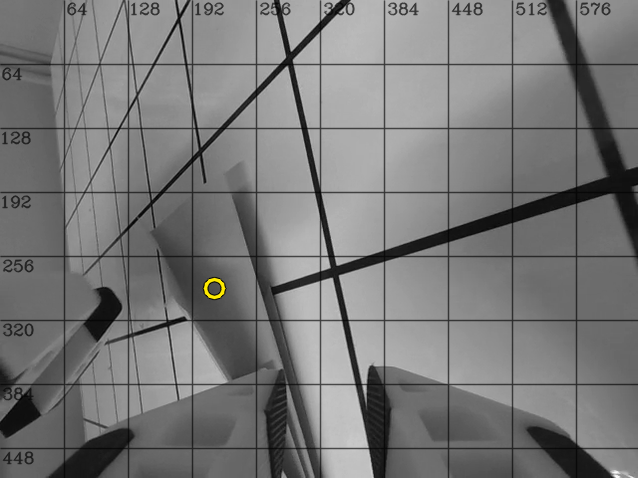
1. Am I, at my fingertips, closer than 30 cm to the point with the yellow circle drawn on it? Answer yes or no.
yes
